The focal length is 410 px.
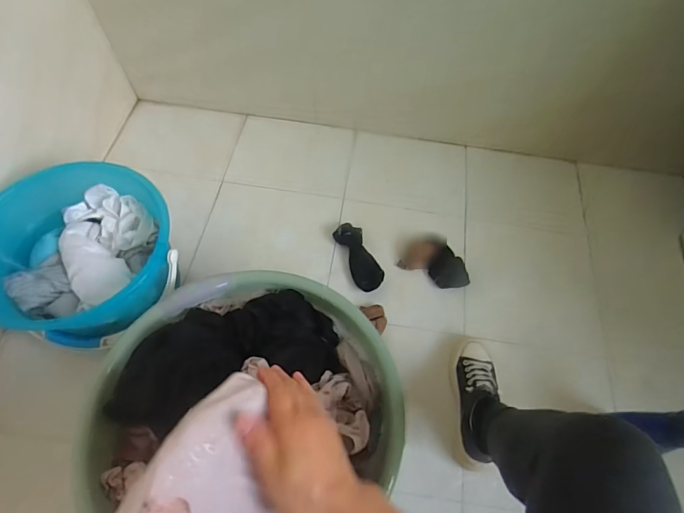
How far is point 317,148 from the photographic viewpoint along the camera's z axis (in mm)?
1115

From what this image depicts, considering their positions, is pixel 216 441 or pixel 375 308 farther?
pixel 375 308

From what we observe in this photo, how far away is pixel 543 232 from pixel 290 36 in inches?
31.95

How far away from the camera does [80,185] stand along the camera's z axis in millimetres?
818

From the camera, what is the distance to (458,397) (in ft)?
2.56

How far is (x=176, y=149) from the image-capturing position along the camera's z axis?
3.512ft

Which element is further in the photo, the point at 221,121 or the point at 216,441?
the point at 221,121

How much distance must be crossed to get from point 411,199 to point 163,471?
2.817 ft

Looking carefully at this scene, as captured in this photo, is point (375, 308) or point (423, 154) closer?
point (375, 308)

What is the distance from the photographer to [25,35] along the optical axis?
0.78m

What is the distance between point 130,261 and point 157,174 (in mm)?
348

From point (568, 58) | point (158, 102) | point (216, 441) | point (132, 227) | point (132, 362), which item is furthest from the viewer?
point (158, 102)

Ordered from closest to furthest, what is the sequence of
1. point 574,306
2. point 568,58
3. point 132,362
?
point 132,362, point 574,306, point 568,58

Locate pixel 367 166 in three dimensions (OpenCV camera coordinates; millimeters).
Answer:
(70, -238, 1077)

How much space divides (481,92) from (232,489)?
1.14 m

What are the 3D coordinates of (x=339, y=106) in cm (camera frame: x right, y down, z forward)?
(-0.6, -42.4, 116.1)

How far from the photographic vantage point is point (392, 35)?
1096mm

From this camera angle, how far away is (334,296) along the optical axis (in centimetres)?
68.5

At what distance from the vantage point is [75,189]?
812mm

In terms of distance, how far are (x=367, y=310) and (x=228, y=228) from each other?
0.38 m

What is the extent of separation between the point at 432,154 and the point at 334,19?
0.43m

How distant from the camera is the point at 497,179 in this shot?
1056 mm

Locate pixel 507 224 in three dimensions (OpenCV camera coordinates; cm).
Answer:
(42.0, -8.1, 101.9)
